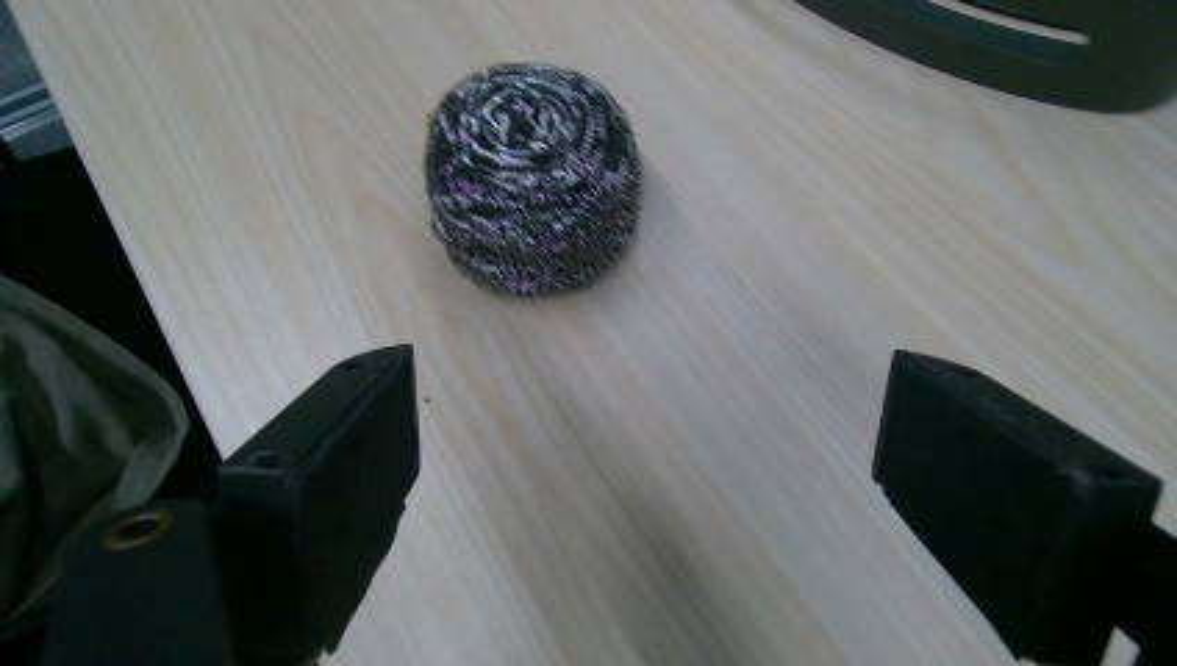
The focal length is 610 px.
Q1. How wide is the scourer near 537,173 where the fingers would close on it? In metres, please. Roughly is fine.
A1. 0.05

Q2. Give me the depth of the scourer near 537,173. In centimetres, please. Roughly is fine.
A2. 15

